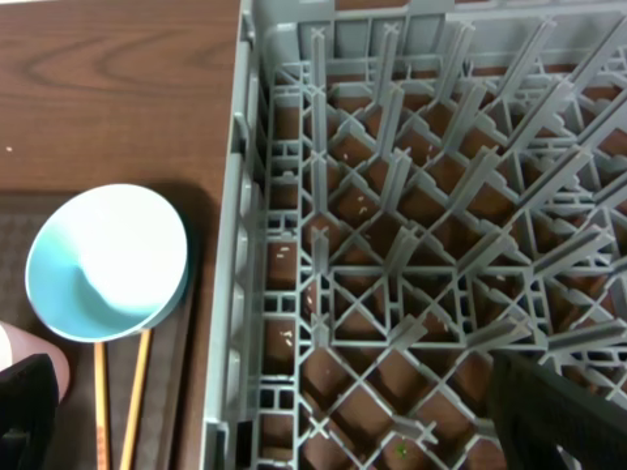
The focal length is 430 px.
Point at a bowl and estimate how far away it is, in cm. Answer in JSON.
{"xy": [107, 259], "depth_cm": 34.9}
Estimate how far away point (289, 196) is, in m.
0.355
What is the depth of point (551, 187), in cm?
28.9
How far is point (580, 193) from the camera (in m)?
0.320
